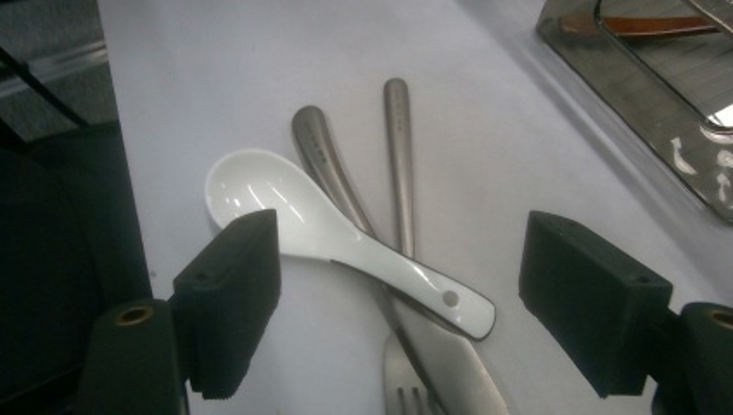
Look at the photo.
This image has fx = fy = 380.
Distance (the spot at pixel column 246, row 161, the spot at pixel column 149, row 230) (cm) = 5.8
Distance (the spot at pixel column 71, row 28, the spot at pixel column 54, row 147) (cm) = 115.7
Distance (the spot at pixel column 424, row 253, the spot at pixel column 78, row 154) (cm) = 23.1
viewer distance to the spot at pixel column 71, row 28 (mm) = 1088
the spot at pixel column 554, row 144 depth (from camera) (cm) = 19.3
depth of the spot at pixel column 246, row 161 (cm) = 17.5
